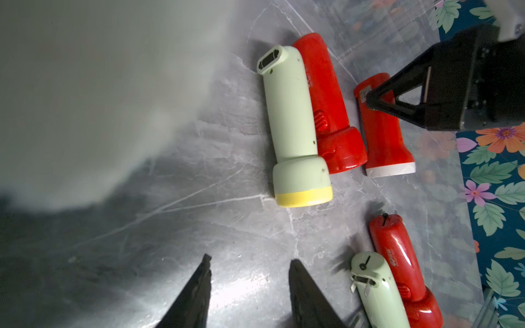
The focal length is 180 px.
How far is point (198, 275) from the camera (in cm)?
8.1
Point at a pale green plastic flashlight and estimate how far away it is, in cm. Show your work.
Position in the image: (301, 175)
Endpoints: (275, 46), (306, 205)
Size in the image = √((306 − 275)² + (205 − 46)²) = 162 px
Actual size ≈ 11.6 cm
Depth = focal length × actual size ÷ size in the image = 180 × 11.6 ÷ 162 = 12.9 cm
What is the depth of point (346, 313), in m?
0.20
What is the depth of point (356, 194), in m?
0.23
